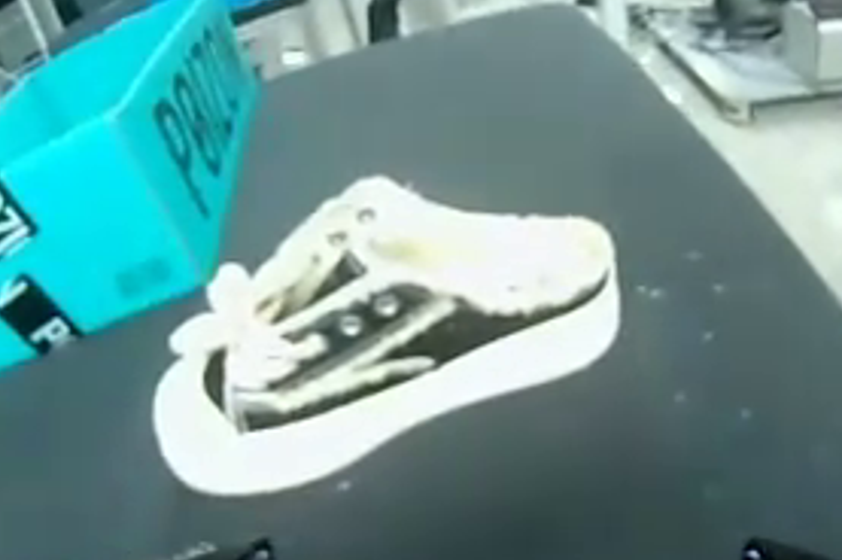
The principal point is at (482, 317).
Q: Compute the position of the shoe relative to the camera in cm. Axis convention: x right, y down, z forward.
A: -4.4, -0.9, 27.3
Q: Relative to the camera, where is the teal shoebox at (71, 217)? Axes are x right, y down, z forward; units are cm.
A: -30.7, -7.9, 37.6
